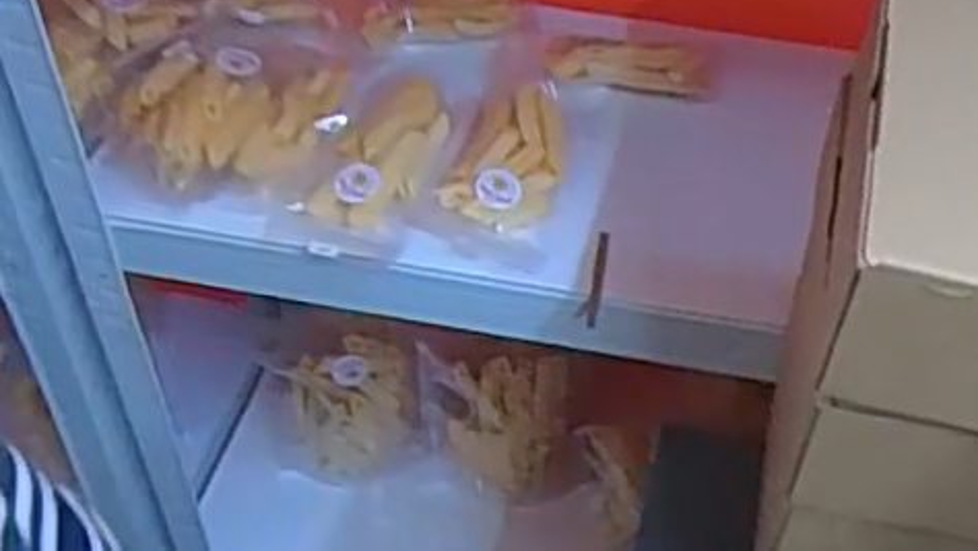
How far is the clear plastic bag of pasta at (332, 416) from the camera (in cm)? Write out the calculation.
Endpoints: (276, 417), (417, 417)
True span ≈ 12.5 cm
Apparent span = 417 - 276 = 141 px
Focal length ≈ 1280 px
Depth = focal length · true span / apparent span = 1280 · 12.5 / 141 = 113.5 cm
